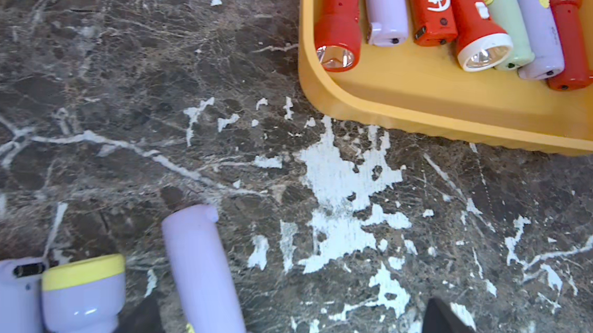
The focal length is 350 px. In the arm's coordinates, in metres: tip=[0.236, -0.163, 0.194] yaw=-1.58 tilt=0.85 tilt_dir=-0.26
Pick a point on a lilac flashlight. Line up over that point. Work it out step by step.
Lilac flashlight: at (212, 310)
Where the gripper would land: (230, 277)
Offset right in the picture ≈ -0.011 m
Offset up in the picture ≈ -0.018 m
Picture right, in the arm's axes = (cos(yaw), sin(yaw)) = (cos(-1.58), sin(-1.58)) = (-0.009, -1.000)
Picture up, in the arm's axes = (-sin(yaw), cos(yaw)) = (1.000, -0.009)
Move = offset right × picture right + offset up × picture up = -0.011 × (-0.009, -1.000) + (-0.018) × (1.000, -0.009) = (-0.018, 0.011) m
Target = tip + move = (0.236, -0.163) + (-0.018, 0.011) = (0.218, -0.152) m
Distance to move = √((-0.018)² + 0.011²) = 0.021 m
Lined up before moving (within 0.02 m)? 0.021 ≥ 0.02, so no
